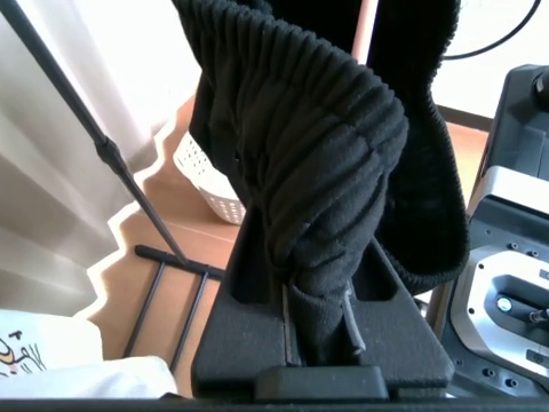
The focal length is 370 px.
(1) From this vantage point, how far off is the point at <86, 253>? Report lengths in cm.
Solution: About 118.1 centimetres
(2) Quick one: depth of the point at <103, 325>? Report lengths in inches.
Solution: About 49.9 inches
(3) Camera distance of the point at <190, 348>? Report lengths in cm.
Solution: About 123.8 centimetres
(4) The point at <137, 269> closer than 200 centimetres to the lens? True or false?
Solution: True
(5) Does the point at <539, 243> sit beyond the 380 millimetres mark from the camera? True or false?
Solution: True
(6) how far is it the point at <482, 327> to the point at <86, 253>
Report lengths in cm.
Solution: About 112.7 centimetres
